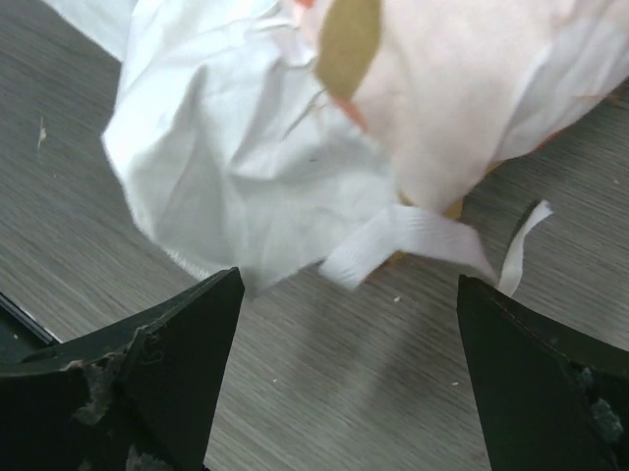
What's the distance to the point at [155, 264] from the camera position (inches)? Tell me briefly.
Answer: From the lens, the point at [155, 264] is about 10.4 inches away.
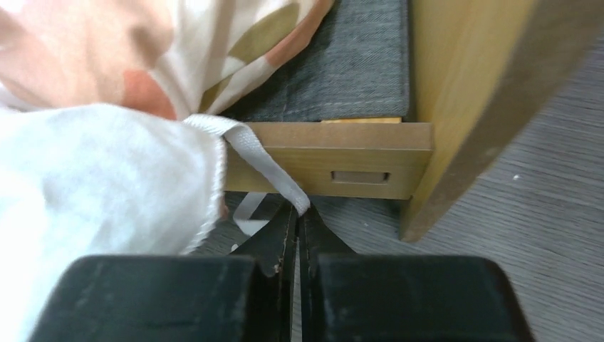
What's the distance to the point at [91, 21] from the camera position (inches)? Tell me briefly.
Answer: From the lens, the point at [91, 21] is about 2.8 inches away.
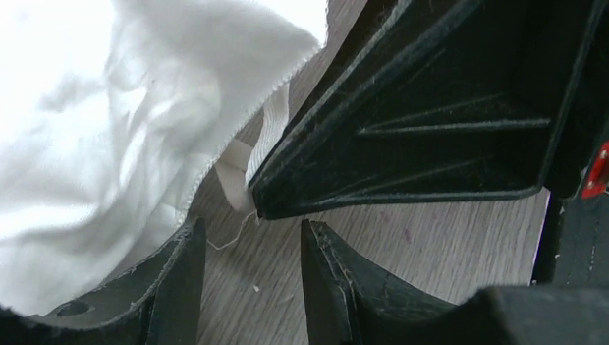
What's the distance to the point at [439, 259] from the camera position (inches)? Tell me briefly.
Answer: From the lens, the point at [439, 259] is about 9.3 inches away.
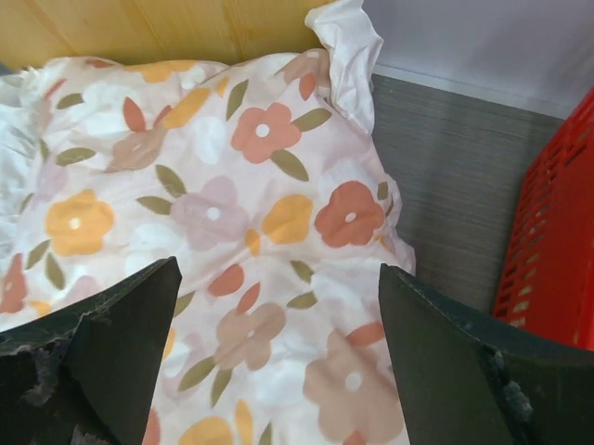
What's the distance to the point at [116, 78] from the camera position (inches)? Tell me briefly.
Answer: From the lens, the point at [116, 78] is about 14.7 inches away.
